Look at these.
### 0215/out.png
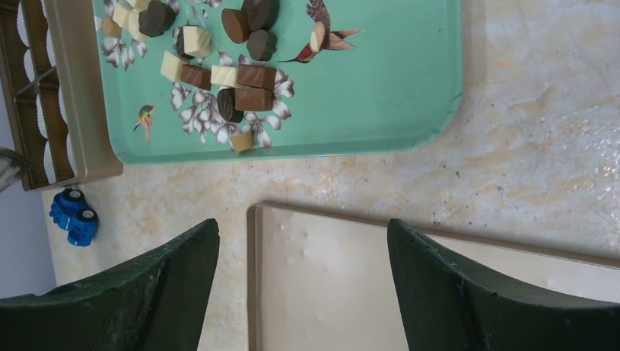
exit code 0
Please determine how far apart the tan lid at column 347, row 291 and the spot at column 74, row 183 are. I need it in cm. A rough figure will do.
45 centimeters.

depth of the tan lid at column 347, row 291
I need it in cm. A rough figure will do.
30 centimeters.

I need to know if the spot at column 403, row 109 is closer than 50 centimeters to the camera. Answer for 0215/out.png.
Yes.

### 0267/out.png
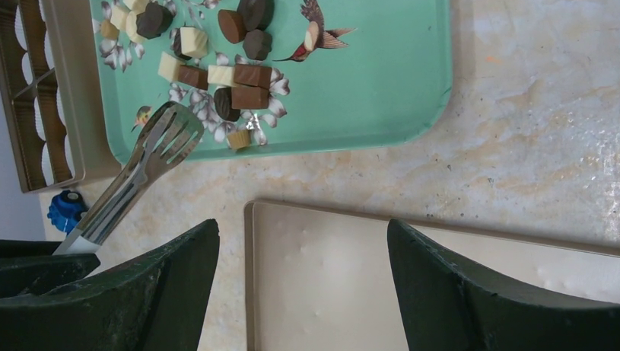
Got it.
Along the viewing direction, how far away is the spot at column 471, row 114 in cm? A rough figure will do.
24 centimeters.

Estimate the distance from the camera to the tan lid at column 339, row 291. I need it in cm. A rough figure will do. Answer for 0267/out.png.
31 centimeters.

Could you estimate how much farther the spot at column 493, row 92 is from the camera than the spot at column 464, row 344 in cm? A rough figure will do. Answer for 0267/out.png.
15 centimeters.

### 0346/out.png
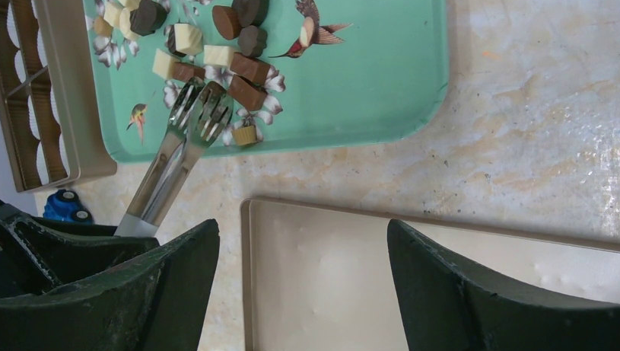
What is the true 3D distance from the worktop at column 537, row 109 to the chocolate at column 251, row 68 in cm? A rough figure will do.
23 centimeters.

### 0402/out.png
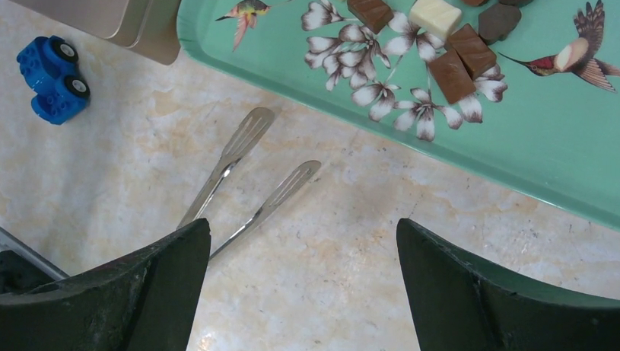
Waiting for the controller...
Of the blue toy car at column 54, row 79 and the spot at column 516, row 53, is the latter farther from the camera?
No.

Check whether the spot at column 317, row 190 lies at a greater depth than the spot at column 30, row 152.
No.

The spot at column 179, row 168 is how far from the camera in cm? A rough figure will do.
35 centimeters.

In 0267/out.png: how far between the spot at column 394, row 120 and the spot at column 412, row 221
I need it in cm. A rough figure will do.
8 centimeters.

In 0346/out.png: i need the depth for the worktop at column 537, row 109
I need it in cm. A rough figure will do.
21 centimeters.

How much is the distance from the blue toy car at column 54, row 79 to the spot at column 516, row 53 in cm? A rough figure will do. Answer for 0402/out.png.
46 centimeters.

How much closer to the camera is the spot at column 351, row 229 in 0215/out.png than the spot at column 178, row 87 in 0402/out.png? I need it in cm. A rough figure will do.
6 centimeters.

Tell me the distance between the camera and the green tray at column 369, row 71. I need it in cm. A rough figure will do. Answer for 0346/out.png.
26 centimeters.

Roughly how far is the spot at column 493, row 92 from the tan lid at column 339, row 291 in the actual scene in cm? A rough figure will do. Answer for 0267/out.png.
21 centimeters.

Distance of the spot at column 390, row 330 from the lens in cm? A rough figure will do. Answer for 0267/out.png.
29 centimeters.

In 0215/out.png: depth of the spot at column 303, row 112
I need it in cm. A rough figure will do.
30 centimeters.

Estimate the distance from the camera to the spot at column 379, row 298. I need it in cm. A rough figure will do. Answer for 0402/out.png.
27 centimeters.

